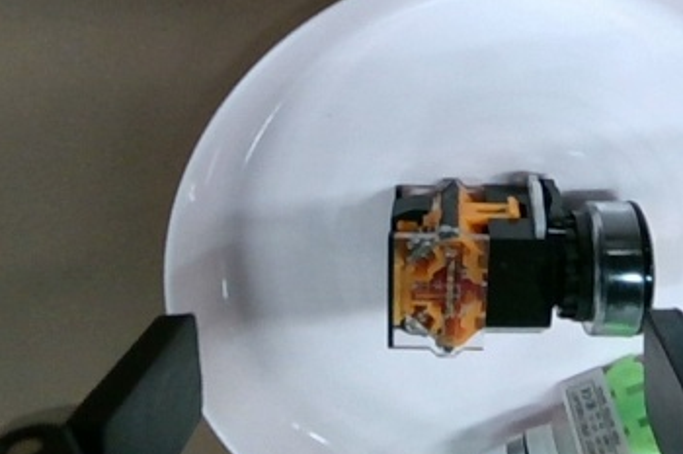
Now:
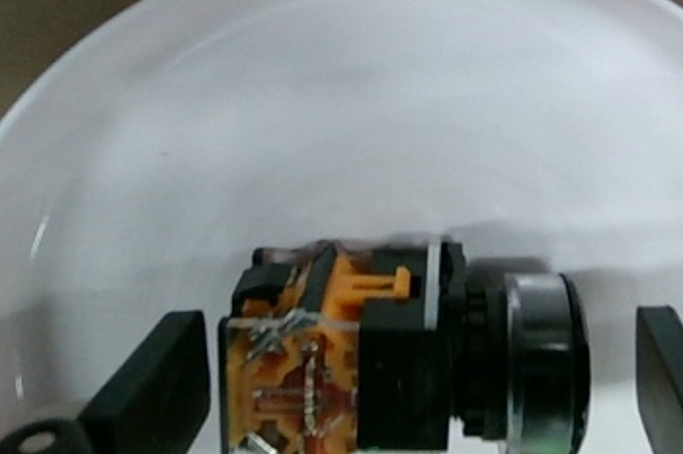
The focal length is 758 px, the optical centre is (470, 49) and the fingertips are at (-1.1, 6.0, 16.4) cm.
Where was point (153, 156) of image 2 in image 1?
[320, 118]
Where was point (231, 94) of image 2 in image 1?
[377, 70]
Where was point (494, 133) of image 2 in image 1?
[575, 95]
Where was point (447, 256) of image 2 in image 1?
[546, 188]
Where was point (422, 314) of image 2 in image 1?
[533, 229]
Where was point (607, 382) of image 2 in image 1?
[667, 281]
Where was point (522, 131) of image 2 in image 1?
[596, 93]
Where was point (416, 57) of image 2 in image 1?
[515, 40]
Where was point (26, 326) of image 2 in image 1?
[229, 244]
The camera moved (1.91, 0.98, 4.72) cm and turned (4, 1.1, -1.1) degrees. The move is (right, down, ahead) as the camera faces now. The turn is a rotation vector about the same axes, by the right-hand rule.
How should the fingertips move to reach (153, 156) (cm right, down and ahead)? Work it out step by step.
Same point in image 1: (320, 118)
Lens distortion: small
Without the rotation = (320, 118) rotated by (-4, -1.1, 1.1) degrees = (302, 169)
Shift in x = 302 - 153 = 149 px
Pixels from centre = 302 - 470 = -168 px
Depth = (focal length × move right - pixels from centre × move ahead) / shift = (758 × 1.91 - (-168) × 4.72) / 149 = (1447.78 - (-792.96)) / 149 = 2240.74 / 149 = 15.0 cm
Right of the camera = (x - centre x) × depth / focal length = (153 - 470) × 15.0 / 758 = -6.3 cm
Down from the camera = (y - centre y) × depth / focal length = (156 - 49) × 15.0 / 758 = 2.1 cm
From the fingertips = (right, down, depth) - fingertips = (-6.3, 2.1, 15.0) - (-1.1, 6.0, 16.4) = (-5.2, -3.9, -1.4) cm
Between the fingers? no
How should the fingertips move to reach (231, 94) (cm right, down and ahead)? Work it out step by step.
Same point in image 1: (377, 70)
Lens distortion: small
Without the rotation = (377, 70) rotated by (-4, -1.1, 1.1) degrees = (361, 121)
Shift in x = 361 - 231 = 130 px
Pixels from centre = 361 - 470 = -109 px
Depth = (focal length × move right - pixels from centre × move ahead) / shift = (758 × 1.91 - (-109) × 4.72) / 130 = (1447.78 - (-514.48)) / 130 = 1962.26 / 130 = 15.1 cm
Right of the camera = (x - centre x) × depth / focal length = (231 - 470) × 15.1 / 758 = -4.8 cm
Down from the camera = (y - centre y) × depth / focal length = (94 - 49) × 15.1 / 758 = 0.9 cm
From the fingertips = (right, down, depth) - fingertips = (-4.8, 0.9, 15.1) - (-1.1, 6.0, 16.4) = (-3.7, -5.1, -1.3) cm
Between the fingers? no
